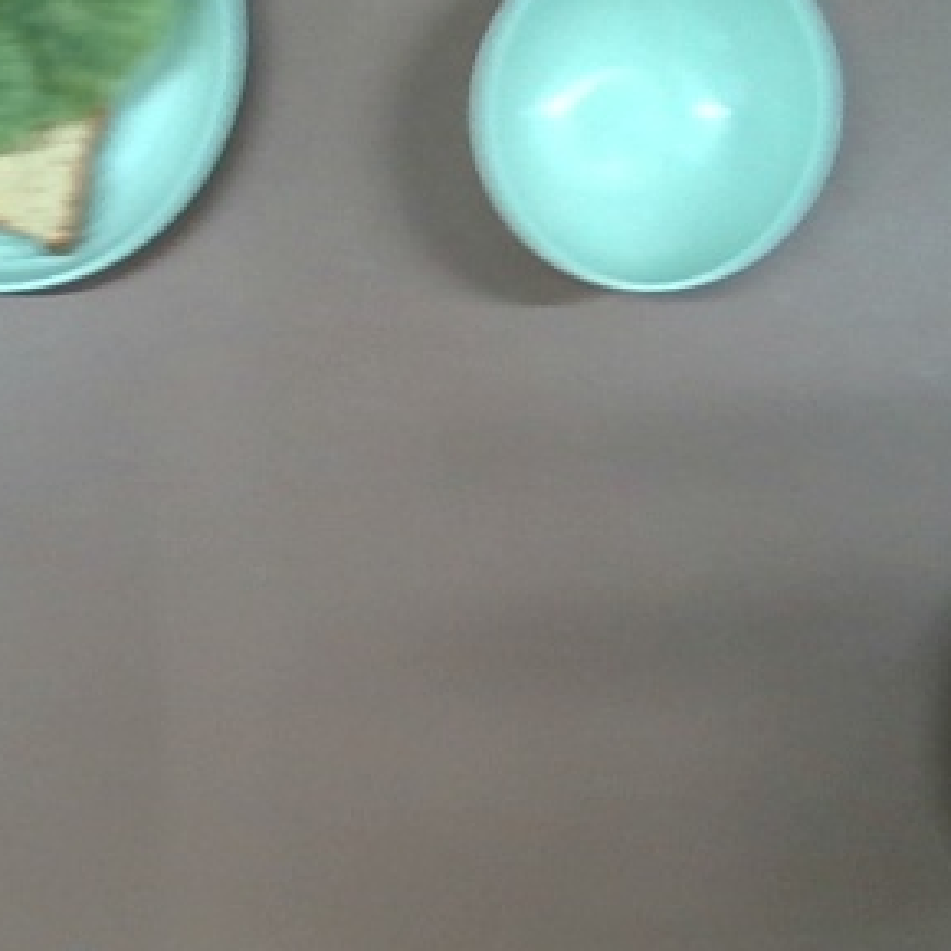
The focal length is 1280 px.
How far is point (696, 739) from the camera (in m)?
0.567
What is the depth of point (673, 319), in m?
0.537
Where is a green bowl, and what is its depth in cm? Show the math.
Pixel: (654, 113)
Endpoints: (470, 106), (841, 106)
Apparent size = 841 - 470 = 371 px
Real size: about 13.7 cm
Distance from the camera = focal length * real size / apparent size = 1280 * 13.7 / 371 = 47.3 cm
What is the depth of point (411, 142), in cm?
52.6
